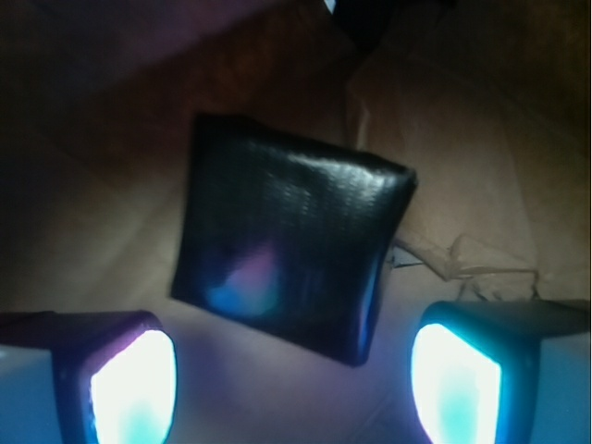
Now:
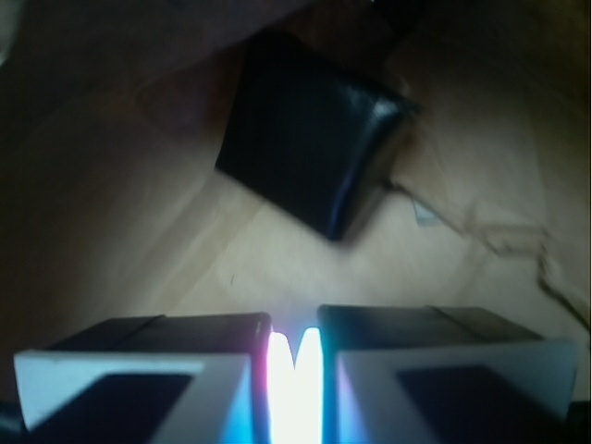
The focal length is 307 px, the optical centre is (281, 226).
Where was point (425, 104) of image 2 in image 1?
[394, 130]
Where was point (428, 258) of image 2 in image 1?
[410, 310]
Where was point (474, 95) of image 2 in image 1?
[447, 119]
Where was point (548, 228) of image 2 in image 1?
[538, 267]
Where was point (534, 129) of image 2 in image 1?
[515, 155]
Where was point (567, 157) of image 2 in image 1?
[552, 186]
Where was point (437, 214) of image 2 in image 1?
[417, 257]
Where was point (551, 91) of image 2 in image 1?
[531, 112]
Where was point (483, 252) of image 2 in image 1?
[470, 300]
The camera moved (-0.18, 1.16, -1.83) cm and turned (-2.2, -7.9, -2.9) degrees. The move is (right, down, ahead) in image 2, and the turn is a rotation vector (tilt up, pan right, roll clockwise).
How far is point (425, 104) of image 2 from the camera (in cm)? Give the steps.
Same point in image 1: (394, 130)
Lens distortion: small
With the camera's turn undone = (394, 130) rotated by (2.2, 7.9, 2.9) degrees = (452, 118)
Parallax in x = 452 - 425 = 27 px
Pixels from centre = 452 - 281 = 171 px
Depth = (focal length * move right - pixels from centre * move ahead) / parallax = (307 * (-0.18) - 171 * (-1.83)) / 27 = (-55.26 - (-312.93)) / 27 = 257.67 / 27 = 9.5 cm
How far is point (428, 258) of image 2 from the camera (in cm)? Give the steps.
Same point in image 1: (410, 310)
Lens distortion: small
With the camera's turn undone = (410, 310) rotated by (2.2, 7.9, 2.9) degrees = (457, 311)
Parallax in y = 311 - 258 = 53 px
Pixels from centre = 311 - 226 = 85 px
Depth = (focal length * move down - pixels from centre * move ahead) / parallax = (307 * 1.16 - 85 * (-1.83)) / 53 = (356.12 - (-155.55)) / 53 = 511.67 / 53 = 9.7 cm
